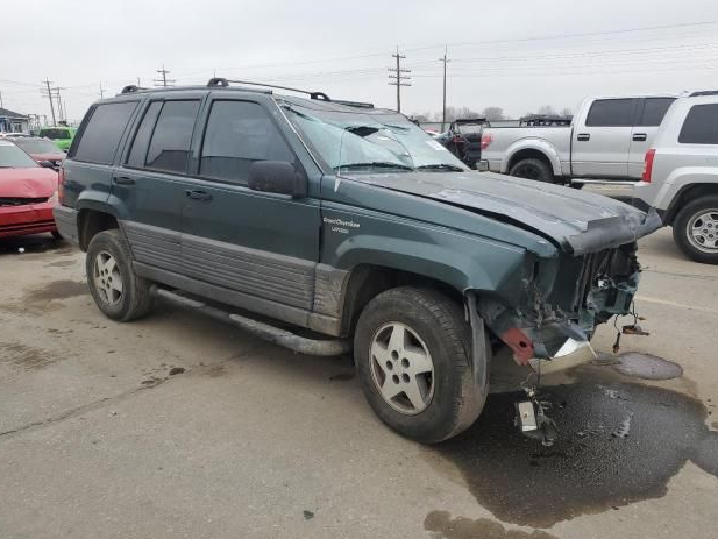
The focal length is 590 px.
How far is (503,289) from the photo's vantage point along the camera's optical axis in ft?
9.04

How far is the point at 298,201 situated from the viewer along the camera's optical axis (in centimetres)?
356

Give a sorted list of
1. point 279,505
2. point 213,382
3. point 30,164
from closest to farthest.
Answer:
point 279,505 < point 213,382 < point 30,164

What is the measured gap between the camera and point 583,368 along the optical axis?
4.26 meters

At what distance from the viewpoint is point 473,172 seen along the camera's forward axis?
14.5 ft

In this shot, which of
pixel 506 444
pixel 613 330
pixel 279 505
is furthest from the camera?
pixel 613 330

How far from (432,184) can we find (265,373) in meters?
1.77

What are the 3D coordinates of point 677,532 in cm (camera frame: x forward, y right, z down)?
(253, 136, 113)

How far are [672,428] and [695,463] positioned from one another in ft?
1.20

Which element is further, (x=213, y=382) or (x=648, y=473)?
(x=213, y=382)

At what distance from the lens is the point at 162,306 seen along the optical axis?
5657 mm

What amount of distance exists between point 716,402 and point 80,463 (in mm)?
3738

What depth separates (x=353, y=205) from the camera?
3.33 m

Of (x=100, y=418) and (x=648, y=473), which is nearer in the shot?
(x=648, y=473)

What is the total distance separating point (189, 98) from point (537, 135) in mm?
9348

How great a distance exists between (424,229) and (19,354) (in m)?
3.39

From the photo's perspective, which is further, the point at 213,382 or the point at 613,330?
the point at 613,330

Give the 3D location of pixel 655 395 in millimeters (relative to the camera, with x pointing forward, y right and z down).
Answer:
(3832, 1921, 813)

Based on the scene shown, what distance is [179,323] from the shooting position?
5.26 m

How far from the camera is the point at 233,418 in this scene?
3.52 m

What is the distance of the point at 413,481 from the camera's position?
115 inches

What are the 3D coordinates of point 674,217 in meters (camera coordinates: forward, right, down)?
(7.59, 4.04, -0.67)

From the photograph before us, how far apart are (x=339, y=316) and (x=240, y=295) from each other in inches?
33.9
